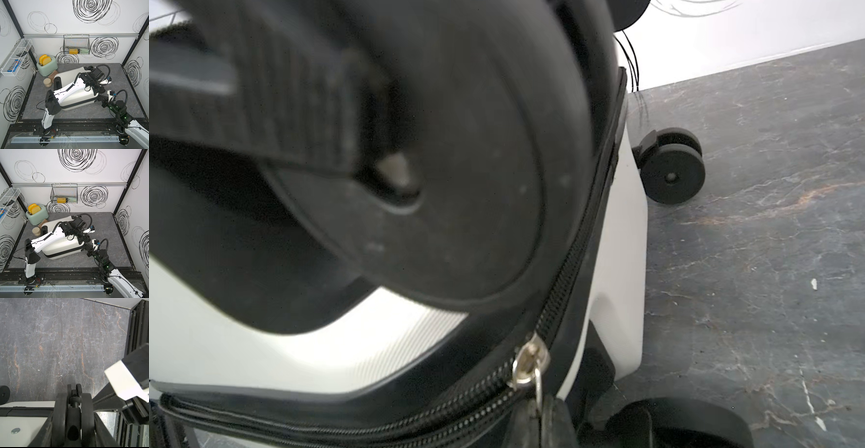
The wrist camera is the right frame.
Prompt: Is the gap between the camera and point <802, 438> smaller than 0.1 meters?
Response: no

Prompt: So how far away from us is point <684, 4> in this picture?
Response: From the viewpoint of this photo, point <684, 4> is 0.466 meters away.

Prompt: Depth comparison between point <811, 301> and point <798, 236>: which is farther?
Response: Of point <811, 301> and point <798, 236>, the one with the larger depth is point <798, 236>.

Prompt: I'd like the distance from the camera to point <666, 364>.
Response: Measured from the camera, point <666, 364> is 0.217 meters away.

